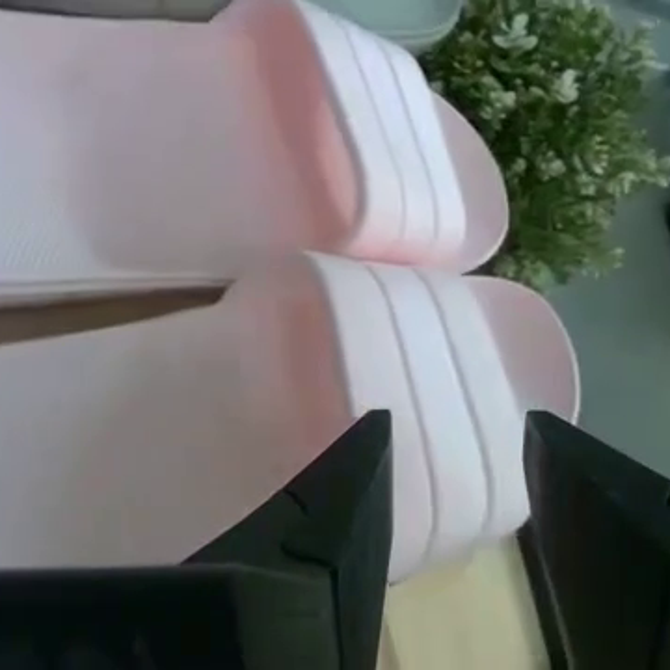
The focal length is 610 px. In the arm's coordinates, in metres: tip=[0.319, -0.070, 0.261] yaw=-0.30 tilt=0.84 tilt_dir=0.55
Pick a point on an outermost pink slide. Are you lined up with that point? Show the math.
Outermost pink slide: at (196, 438)
Going straight down, the gripper lands at: (217, 453)
Offset right in the image ≈ -0.007 m
Offset up in the image ≈ 0.005 m
Image right, in the arm's axes = (cos(yaw), sin(yaw)) = (cos(-0.30), sin(-0.30)) = (0.955, -0.296)
Image up, in the arm's axes = (-sin(yaw), cos(yaw)) = (0.296, 0.955)
Move = offset right × image right + offset up × image up = -0.007 × (0.955, -0.296) + 0.005 × (0.296, 0.955) = (-0.005, 0.007) m
New position = tip + move = (0.319, -0.070) + (-0.005, 0.007) = (0.314, -0.063) m
Distance to move = √((-0.005)² + 0.007²) = 0.009 m
Lined up (within 0.02 m)? 0.009 < 0.02, so yes
